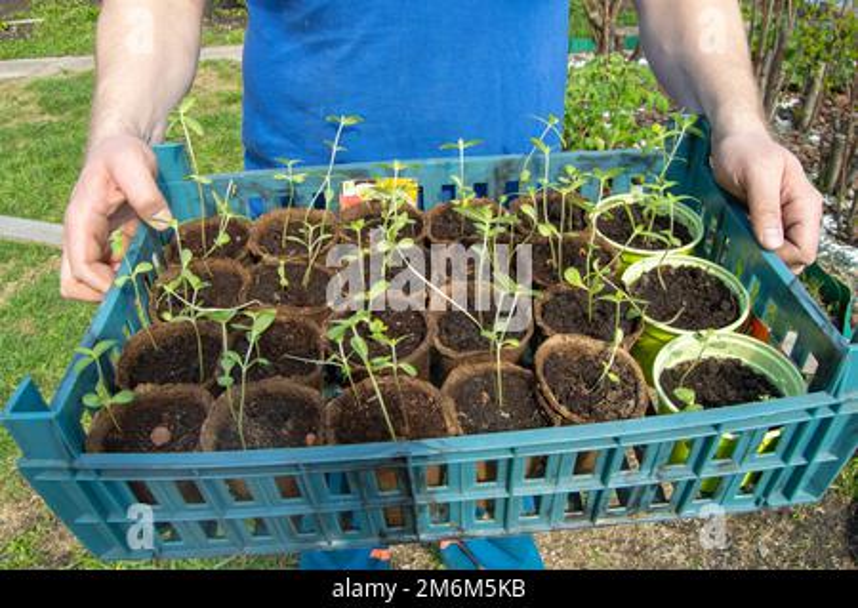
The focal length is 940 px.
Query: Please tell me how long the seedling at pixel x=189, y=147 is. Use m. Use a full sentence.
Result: Measured along its longest side, the seedling at pixel x=189, y=147 is about 0.11 metres.
